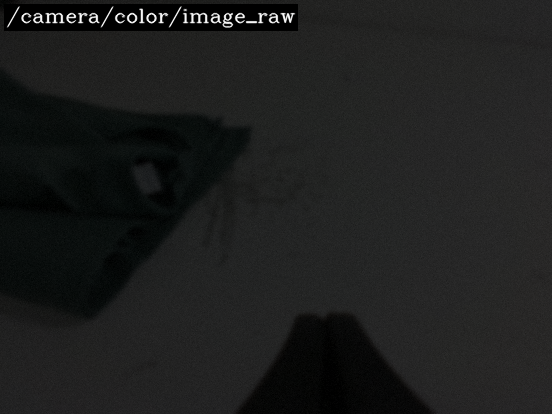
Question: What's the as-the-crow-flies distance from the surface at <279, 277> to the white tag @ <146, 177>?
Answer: about 4.3 inches

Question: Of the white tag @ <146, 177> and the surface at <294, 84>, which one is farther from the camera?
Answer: the surface at <294, 84>

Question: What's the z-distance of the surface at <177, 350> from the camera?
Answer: about 11.3 inches

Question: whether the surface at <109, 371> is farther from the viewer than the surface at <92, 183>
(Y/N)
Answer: N

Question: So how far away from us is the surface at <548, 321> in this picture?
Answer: about 12.0 inches

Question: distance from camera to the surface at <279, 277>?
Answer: about 13.1 inches

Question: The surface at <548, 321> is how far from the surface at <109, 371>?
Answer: about 9.9 inches

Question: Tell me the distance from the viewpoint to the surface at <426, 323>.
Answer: about 11.9 inches

